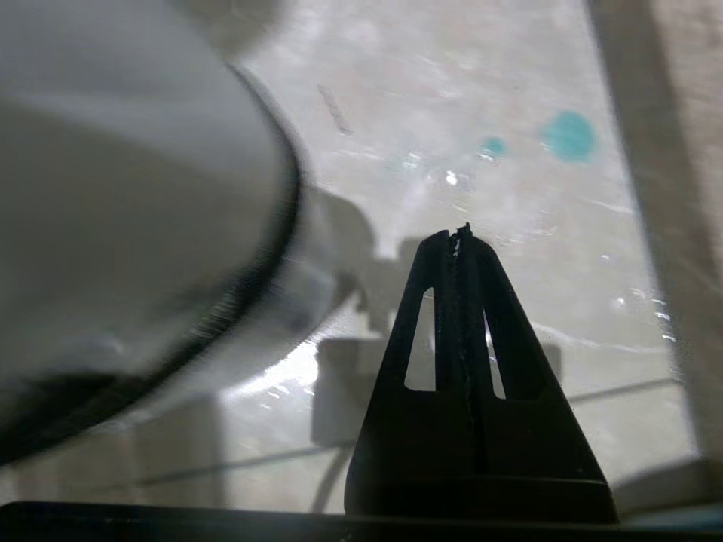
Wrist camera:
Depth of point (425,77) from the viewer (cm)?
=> About 25.9 centimetres.
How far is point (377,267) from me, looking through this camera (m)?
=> 0.245 metres.
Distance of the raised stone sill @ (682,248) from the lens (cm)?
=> 22.1 centimetres.
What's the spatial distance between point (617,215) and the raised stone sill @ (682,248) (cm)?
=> 3.8 centimetres or so.
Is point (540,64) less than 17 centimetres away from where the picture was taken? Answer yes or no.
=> No.
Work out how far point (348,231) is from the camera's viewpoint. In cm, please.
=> Looks like 24.7 centimetres.
